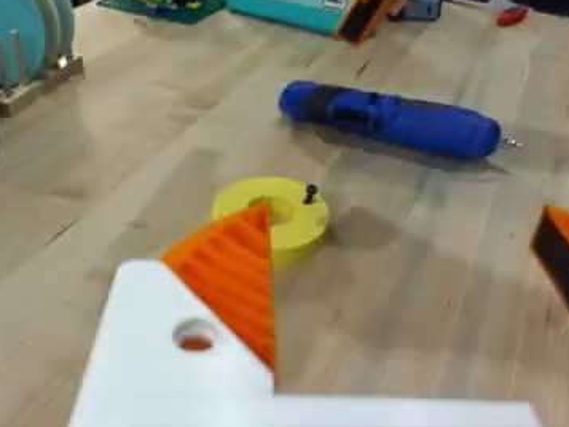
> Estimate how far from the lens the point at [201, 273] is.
15.7 centimeters
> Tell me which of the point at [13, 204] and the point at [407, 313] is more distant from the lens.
The point at [13, 204]
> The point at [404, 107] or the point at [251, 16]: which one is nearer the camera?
The point at [404, 107]
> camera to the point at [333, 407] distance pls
10.4 centimeters
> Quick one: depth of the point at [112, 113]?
57.1 centimeters
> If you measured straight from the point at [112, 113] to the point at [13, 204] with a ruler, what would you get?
15.7 centimeters
